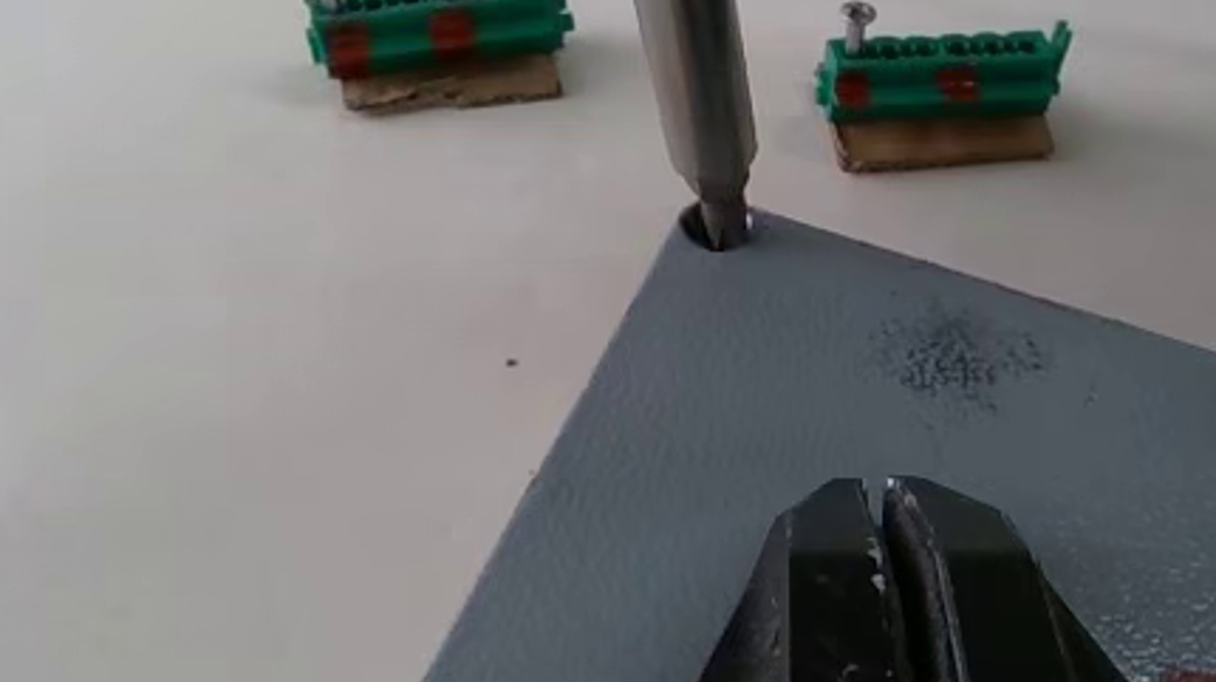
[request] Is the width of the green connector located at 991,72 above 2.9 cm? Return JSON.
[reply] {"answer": false}
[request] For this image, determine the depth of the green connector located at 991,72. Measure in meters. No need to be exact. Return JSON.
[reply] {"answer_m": 0.21}
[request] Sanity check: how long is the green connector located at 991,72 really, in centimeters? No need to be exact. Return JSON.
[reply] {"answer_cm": 5}
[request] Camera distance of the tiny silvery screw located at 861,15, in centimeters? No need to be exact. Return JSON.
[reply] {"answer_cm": 20}
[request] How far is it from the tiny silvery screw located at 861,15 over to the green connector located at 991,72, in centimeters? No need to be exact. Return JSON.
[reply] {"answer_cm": 3}
